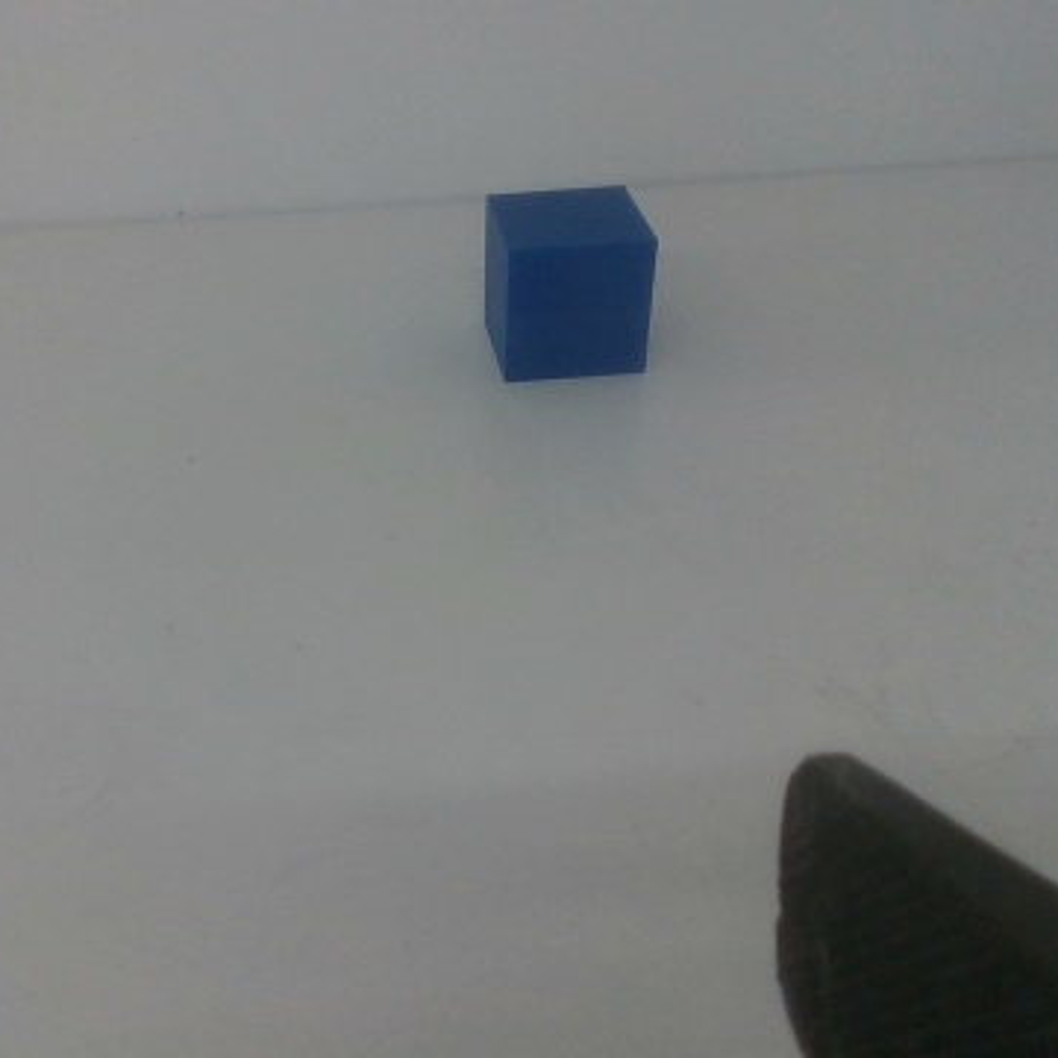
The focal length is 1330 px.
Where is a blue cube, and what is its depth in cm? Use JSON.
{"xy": [568, 236], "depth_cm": 44.1}
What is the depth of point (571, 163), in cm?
60.8
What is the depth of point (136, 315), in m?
0.535
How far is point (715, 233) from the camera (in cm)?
57.0
